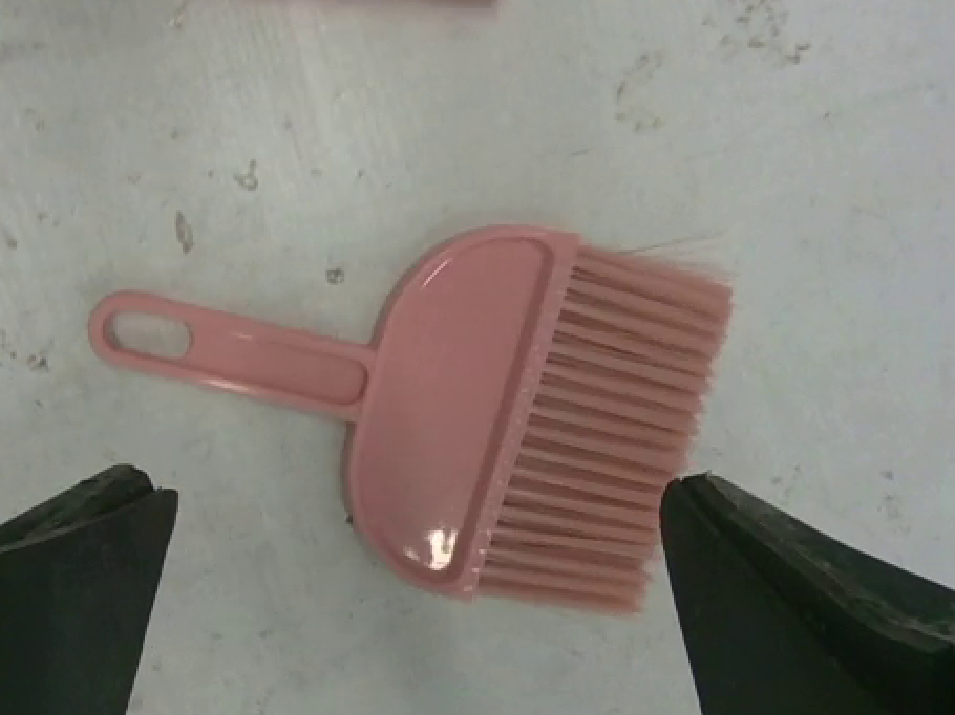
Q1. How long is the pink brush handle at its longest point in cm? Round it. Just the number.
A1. 8

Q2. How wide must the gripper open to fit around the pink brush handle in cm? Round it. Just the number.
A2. 2

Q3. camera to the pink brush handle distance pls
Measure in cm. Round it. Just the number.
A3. 27

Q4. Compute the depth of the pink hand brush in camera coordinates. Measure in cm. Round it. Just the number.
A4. 29

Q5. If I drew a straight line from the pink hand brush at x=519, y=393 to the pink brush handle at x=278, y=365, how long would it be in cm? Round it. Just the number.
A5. 8

